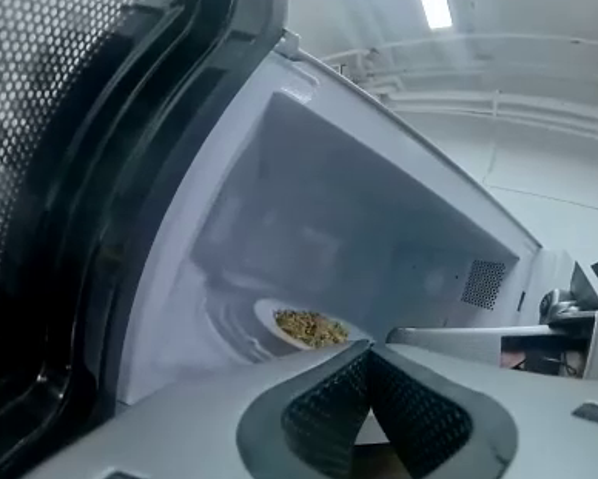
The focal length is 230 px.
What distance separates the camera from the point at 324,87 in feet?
0.424

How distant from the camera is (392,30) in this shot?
183.4cm

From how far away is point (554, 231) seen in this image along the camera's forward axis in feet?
3.962

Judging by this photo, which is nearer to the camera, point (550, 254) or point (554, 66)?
point (550, 254)

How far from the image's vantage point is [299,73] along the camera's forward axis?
0.413 feet

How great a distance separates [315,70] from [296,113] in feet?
0.101

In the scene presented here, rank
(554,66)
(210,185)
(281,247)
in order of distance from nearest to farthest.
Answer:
(210,185), (281,247), (554,66)

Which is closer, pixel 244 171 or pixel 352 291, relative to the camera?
pixel 244 171

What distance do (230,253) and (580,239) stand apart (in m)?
2.482

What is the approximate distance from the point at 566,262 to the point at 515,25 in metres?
2.793

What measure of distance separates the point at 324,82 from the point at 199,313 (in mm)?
213

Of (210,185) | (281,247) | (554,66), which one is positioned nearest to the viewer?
(210,185)

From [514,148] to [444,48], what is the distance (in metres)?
1.368

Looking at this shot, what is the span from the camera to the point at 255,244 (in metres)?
0.396

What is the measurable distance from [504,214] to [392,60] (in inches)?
122.36

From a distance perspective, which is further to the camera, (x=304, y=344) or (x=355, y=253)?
(x=355, y=253)

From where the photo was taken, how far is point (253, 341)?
0.205m

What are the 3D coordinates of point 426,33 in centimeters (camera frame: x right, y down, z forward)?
(116.2, -218.1, 163.6)

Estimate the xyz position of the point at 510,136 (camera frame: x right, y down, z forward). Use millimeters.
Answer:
(2164, -1107, 1630)

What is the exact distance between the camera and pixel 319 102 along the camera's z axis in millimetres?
130

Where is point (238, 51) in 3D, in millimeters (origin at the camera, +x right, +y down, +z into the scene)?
(-31, -79, 86)

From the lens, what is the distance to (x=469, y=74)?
1.732 meters

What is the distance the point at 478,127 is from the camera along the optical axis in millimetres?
1893
